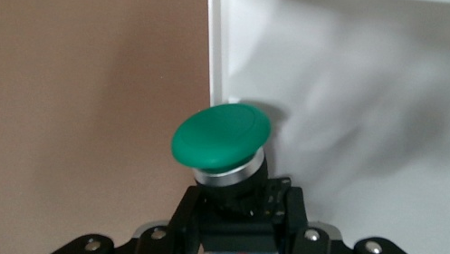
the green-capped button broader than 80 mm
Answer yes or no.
No
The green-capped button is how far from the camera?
Roughly 130 mm from the viewpoint.
